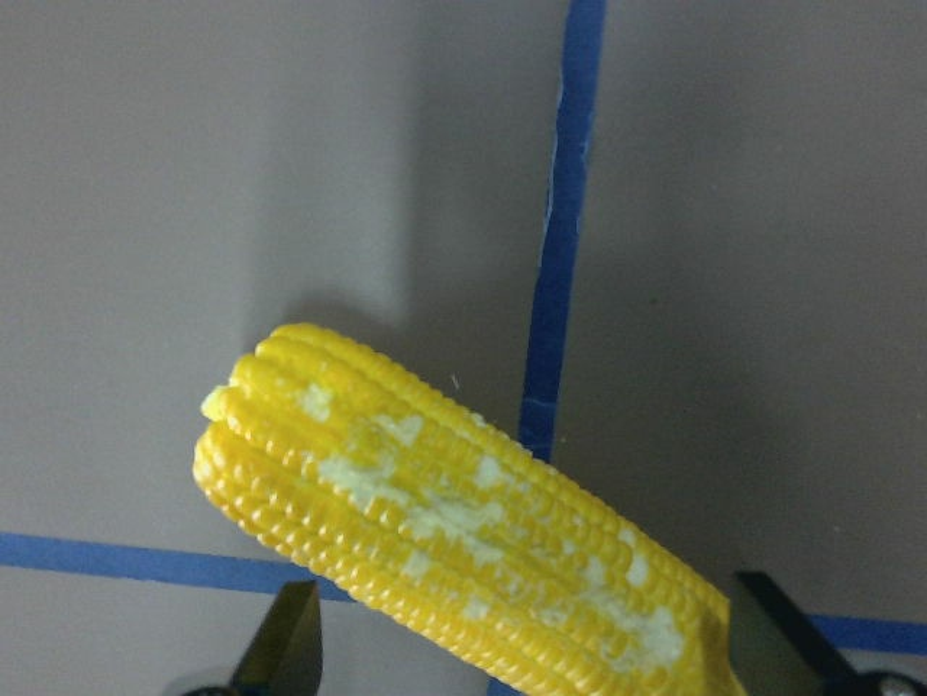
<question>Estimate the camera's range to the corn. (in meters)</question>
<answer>~0.146 m</answer>
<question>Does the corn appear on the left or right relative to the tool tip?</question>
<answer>left</answer>
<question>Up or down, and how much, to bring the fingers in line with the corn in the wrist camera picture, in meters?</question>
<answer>0.018 m up</answer>
